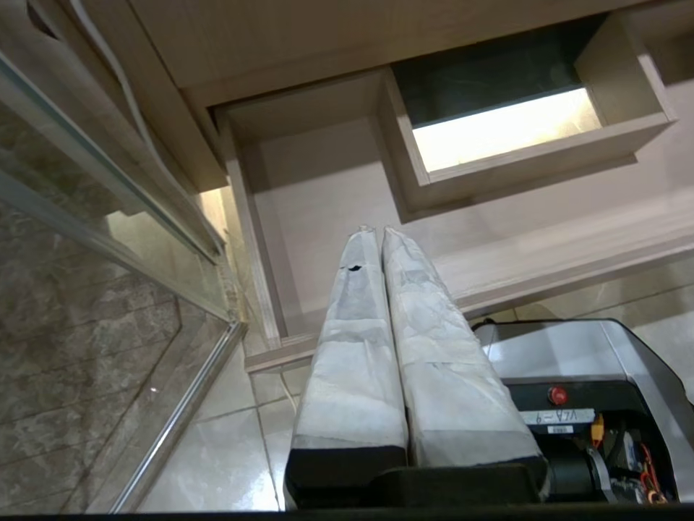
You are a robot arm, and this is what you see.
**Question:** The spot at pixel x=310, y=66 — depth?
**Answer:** Depth: 62.7 centimeters.

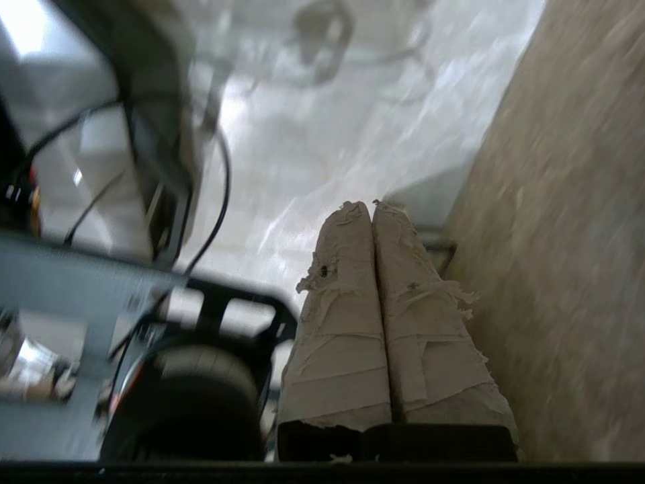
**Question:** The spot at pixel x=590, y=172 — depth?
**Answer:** Depth: 41.2 centimeters.

